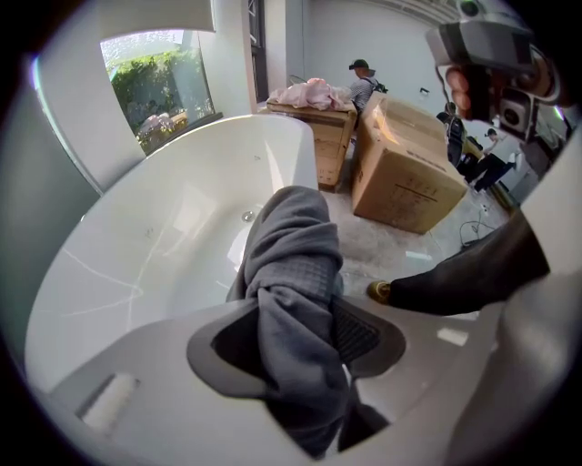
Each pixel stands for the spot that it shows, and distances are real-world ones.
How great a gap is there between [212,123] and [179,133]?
0.424 metres

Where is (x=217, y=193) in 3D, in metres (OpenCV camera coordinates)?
(-0.374, -0.190, 0.627)

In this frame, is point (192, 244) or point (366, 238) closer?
point (192, 244)

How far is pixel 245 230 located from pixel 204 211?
237 millimetres

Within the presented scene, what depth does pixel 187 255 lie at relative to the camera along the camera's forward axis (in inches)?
20.95

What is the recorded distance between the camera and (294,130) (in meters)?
0.384

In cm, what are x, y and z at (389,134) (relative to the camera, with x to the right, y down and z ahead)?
(50.5, -50.3, 52.9)

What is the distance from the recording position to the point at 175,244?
48.5cm

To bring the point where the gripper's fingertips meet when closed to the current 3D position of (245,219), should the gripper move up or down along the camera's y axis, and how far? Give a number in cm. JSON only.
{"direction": "up", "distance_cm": 11.0}

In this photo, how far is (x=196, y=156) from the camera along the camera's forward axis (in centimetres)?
47.9

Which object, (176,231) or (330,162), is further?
(330,162)

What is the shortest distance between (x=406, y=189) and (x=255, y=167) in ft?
2.411

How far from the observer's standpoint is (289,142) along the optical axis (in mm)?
428

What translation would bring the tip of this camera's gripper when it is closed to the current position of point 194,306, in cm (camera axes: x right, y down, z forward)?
(-41.2, 25.7, 34.1)

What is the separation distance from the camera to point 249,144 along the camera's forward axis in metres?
0.538

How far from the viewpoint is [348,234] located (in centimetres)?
73.8

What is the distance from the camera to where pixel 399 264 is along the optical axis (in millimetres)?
639

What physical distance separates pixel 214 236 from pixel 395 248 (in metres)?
0.984

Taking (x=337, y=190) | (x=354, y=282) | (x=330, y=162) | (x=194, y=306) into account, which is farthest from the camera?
(x=337, y=190)

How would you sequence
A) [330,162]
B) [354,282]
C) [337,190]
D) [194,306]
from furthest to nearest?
[337,190], [330,162], [354,282], [194,306]

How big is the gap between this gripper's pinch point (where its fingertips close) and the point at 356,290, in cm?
61.5

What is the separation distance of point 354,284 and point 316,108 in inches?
33.75

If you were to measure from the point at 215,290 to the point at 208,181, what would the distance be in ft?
1.615

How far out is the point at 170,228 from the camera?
1.513ft

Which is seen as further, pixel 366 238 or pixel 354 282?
pixel 366 238

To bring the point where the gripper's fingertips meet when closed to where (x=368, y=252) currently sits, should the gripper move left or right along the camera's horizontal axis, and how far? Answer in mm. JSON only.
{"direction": "right", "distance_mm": 409}

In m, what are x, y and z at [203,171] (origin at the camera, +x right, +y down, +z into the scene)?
(-0.403, -0.270, 0.528)
